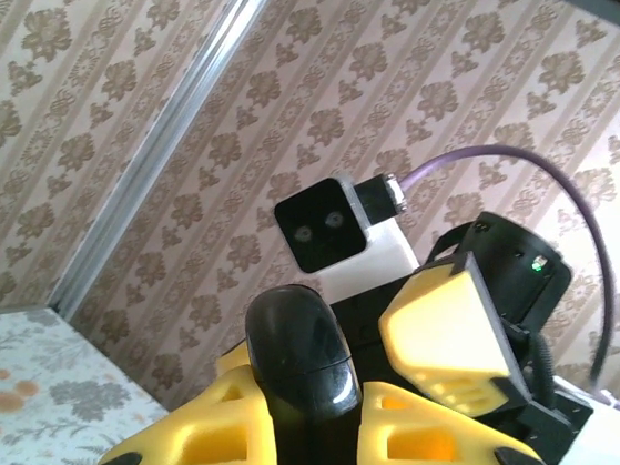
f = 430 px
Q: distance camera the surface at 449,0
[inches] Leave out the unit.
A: 29.1
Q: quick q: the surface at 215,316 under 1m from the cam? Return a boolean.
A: true
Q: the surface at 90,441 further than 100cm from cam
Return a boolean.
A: false
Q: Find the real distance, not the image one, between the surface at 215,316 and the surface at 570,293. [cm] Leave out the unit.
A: 59.9
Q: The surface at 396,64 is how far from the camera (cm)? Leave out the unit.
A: 75.4
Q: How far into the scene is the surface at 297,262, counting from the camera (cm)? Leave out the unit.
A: 22.6
